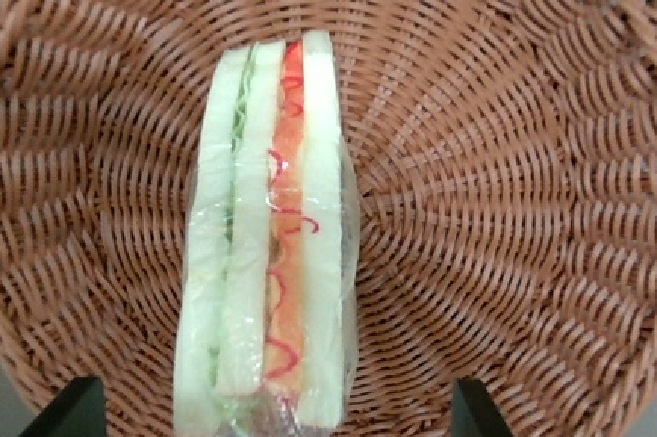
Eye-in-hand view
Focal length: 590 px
jaws-to-sandwich located at (x=265, y=268) translation: left 0.6 cm / up 2.9 cm / forward 1.9 cm
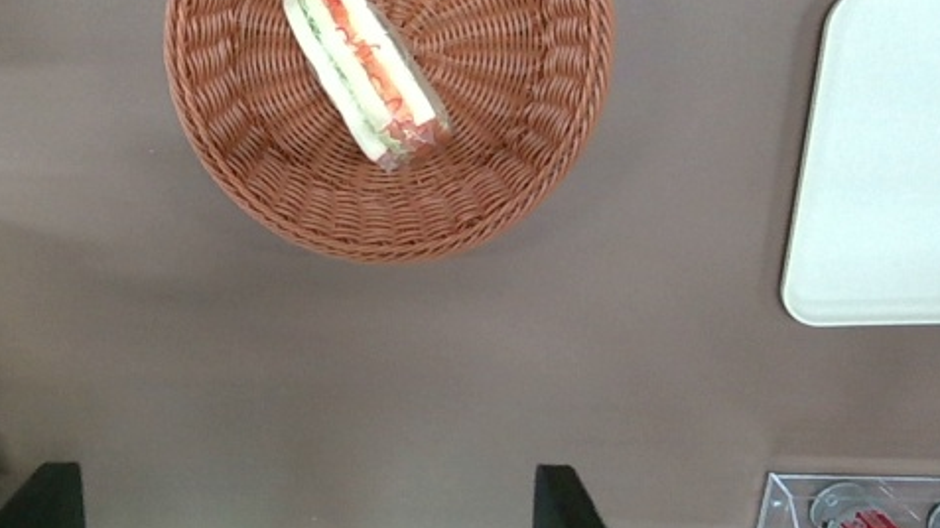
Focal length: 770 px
jaws-to-basket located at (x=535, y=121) translation: right 13.1 cm / up 6.6 cm / forward 39.6 cm
